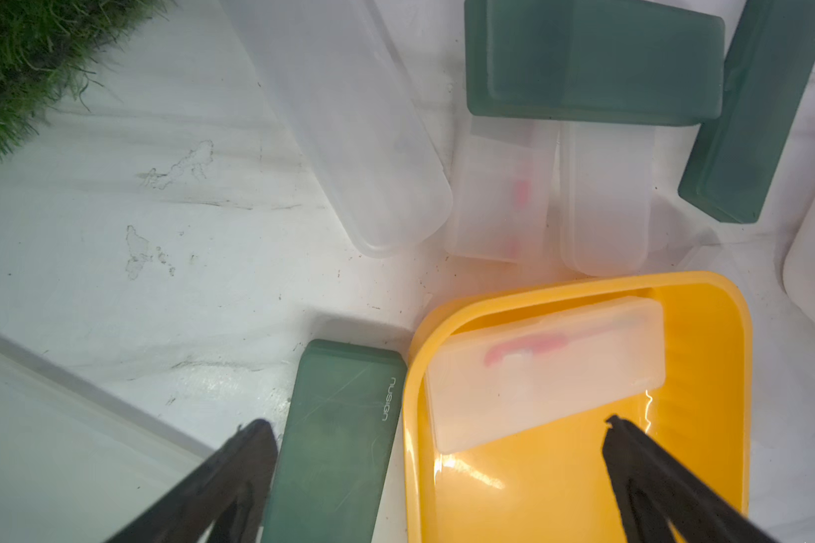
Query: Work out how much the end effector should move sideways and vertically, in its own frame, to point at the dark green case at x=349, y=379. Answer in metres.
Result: left: 0.060 meters, down: 0.073 meters
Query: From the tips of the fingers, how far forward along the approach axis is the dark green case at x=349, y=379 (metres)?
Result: roughly 0.089 meters
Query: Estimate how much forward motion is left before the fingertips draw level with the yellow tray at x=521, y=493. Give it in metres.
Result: roughly 0.097 meters
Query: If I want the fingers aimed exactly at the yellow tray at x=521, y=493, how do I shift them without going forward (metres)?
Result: right: 0.061 meters, down: 0.202 meters
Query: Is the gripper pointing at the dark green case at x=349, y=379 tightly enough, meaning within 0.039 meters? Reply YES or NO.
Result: NO
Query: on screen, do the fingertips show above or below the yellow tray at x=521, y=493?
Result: above
